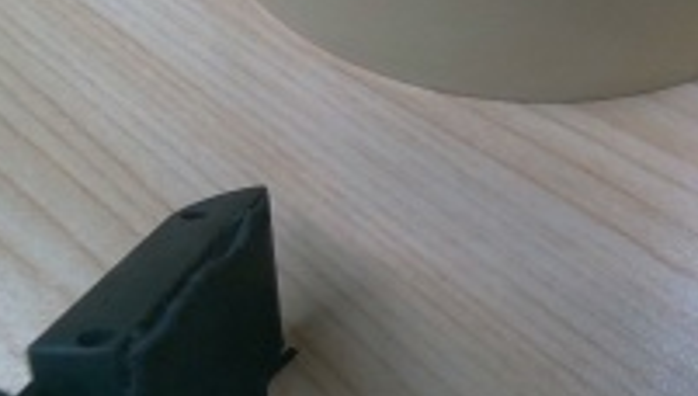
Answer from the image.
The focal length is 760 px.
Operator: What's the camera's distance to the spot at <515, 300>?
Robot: 10.4 cm
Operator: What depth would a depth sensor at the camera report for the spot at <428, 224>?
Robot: 11.2 cm
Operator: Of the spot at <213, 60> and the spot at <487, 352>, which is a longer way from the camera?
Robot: the spot at <213, 60>
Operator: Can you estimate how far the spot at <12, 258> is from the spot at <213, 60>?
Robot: 4.3 cm
